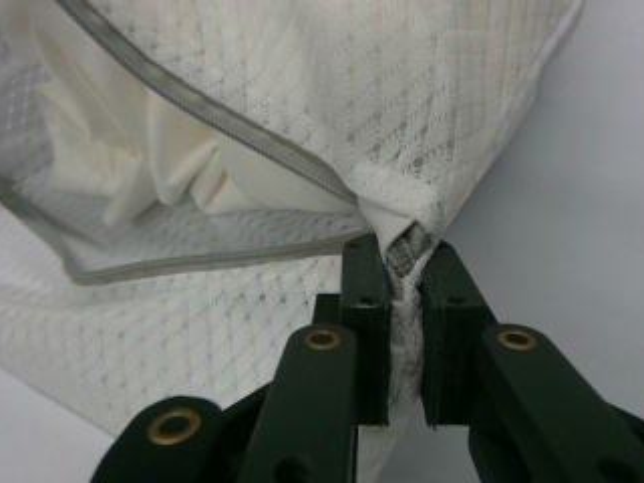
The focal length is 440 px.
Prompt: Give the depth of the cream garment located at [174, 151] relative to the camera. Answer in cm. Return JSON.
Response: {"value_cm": 17.0}

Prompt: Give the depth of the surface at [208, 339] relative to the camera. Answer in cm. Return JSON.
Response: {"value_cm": 12.7}

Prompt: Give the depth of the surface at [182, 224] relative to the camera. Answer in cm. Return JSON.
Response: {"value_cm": 17.7}

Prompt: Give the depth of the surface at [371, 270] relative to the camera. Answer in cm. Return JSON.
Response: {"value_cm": 8.7}

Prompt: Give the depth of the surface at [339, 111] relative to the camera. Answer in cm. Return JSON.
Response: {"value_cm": 9.2}

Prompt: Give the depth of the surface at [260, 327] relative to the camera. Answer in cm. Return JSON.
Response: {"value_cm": 12.4}

